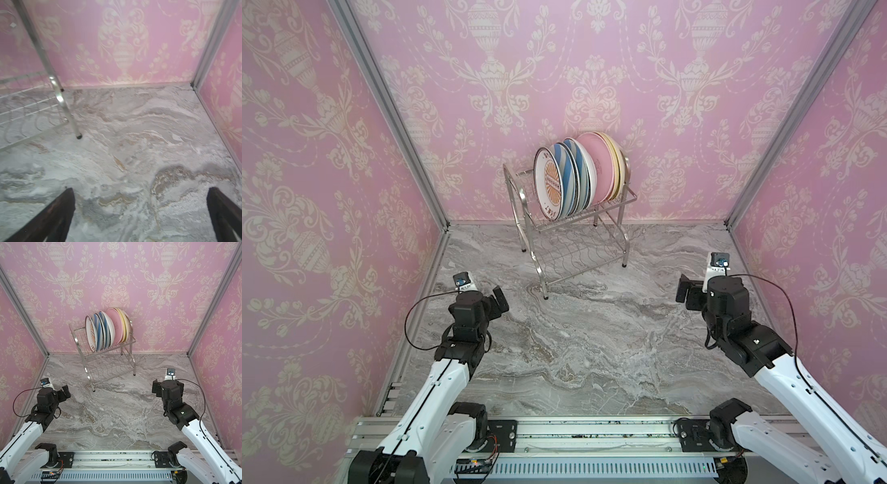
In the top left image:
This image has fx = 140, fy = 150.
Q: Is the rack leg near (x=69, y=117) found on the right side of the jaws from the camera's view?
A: No.
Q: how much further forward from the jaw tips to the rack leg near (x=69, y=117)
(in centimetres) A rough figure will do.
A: 24 cm.
